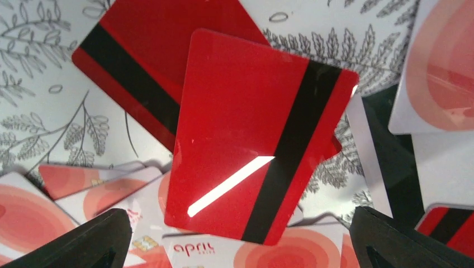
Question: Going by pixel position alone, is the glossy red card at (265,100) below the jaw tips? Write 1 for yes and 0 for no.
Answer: 0.

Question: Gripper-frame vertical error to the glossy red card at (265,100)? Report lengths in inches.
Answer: You'd move 1.9 in up.

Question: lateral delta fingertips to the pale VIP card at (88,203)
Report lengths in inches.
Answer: Around 2.8 in left.

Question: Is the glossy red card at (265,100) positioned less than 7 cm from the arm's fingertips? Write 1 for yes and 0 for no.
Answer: 1

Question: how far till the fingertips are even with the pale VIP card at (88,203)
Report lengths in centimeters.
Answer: 1.3 cm forward.

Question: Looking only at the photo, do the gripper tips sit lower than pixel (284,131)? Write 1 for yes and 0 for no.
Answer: 1.

